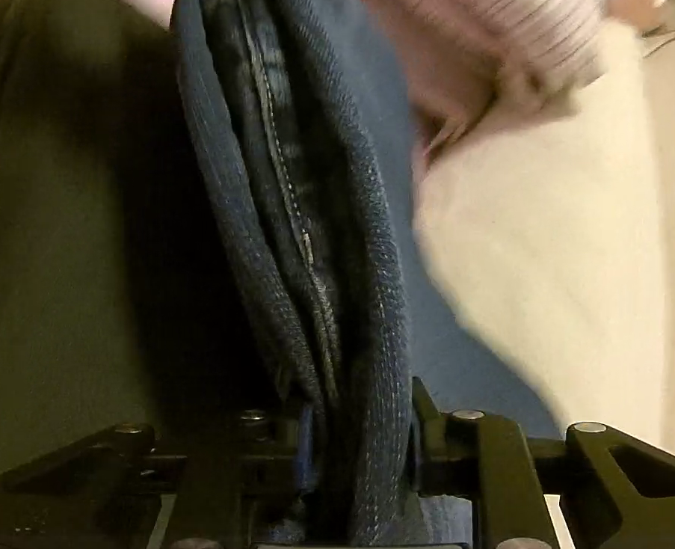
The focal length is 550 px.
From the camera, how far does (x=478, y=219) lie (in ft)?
1.722

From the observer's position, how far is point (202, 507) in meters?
0.066

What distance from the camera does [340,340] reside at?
0.359 ft

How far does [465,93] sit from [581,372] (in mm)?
488

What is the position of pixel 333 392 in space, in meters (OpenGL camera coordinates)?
(-0.001, -0.023, -0.107)

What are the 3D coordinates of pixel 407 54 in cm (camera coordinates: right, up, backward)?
(9.5, 29.9, -70.9)

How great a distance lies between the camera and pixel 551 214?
1.614ft

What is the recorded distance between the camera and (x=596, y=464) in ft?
0.245

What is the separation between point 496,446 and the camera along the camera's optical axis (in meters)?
0.083

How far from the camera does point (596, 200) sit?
0.504 meters

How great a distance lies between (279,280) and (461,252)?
1.300ft

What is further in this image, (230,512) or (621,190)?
(621,190)

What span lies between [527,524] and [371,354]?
49 mm

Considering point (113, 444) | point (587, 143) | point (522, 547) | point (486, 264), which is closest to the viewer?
point (522, 547)

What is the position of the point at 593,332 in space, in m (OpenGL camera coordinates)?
(0.194, -0.045, -0.389)

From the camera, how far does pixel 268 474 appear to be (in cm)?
8.6

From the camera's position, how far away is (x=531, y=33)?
0.590 meters

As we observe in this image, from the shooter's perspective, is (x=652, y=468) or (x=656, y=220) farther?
(x=656, y=220)

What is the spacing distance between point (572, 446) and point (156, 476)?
7.0cm

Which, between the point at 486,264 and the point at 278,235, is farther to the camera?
the point at 486,264

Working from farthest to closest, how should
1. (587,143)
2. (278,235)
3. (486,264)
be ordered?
(587,143), (486,264), (278,235)

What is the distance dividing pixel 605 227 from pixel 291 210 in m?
0.448

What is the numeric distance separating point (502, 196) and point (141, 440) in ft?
1.675
